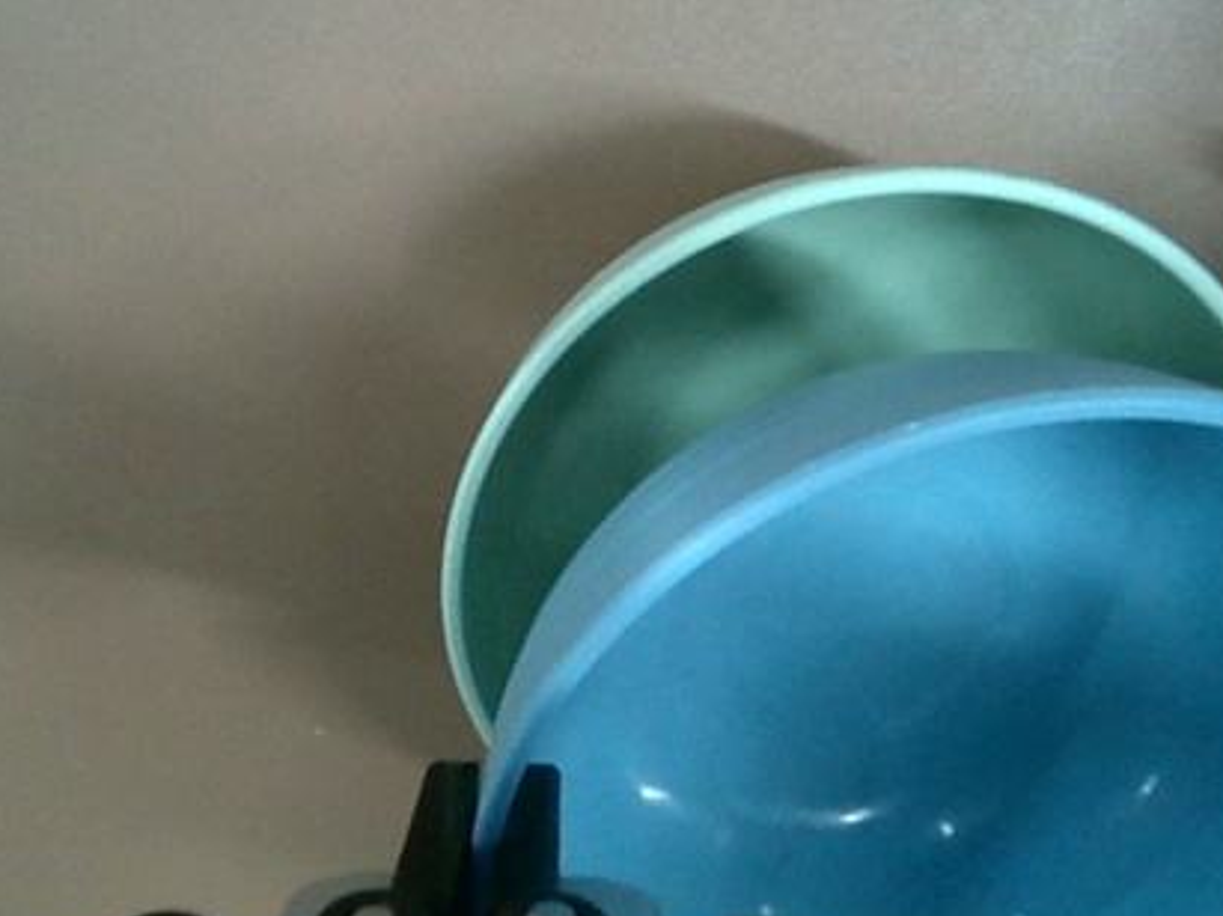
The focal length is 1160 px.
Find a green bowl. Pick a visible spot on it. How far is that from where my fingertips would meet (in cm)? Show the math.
Where the fingertips would meet: at (490, 873), depth ≈ 16.4 cm
Green bowl: at (801, 278), depth ≈ 19.6 cm
Ahead = object depth - fingertip depth = 19.6 - 16.4 = 3.2 cm
Right of the fingertips ≈ 5.1 cm
Down from the fingertips ≈ -8.9 cm
Distance = sqrt(ahead^2 + right^2 + down^2) = sqrt(3.2^2 + 5.1^2 + (-8.9)^2) = 10.7 cm
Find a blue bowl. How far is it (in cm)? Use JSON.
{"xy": [1060, 685], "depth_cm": 18.8}
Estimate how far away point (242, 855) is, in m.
0.269
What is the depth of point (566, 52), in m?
0.195
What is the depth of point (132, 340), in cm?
21.4
